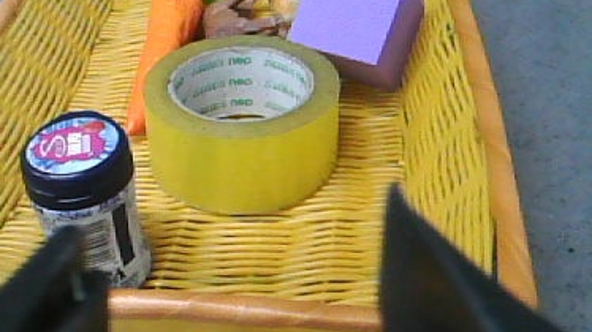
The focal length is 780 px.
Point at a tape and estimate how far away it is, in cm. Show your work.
Position in the image: (261, 132)
Edges: (148, 125), (337, 125)
Size in the image = 337 - 148 = 189 px
True size ~ 10.2 cm
Distance = focal length * true size / size in the image = 780 * 10.2 / 189 = 42.1 cm
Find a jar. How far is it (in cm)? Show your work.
Position in the image: (78, 158)
Edges: (36, 212), (134, 193)
Size in the image = sqrt((134 - 36)**2 + (212 - 193)**2) = 100 px
True size ~ 4.2 cm
Distance = focal length * true size / size in the image = 780 * 4.2 / 100 = 32.8 cm
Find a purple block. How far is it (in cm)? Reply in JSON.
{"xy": [360, 13], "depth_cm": 46.1}
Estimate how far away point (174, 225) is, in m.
0.413
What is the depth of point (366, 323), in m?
0.284
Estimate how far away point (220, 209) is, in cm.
41.4
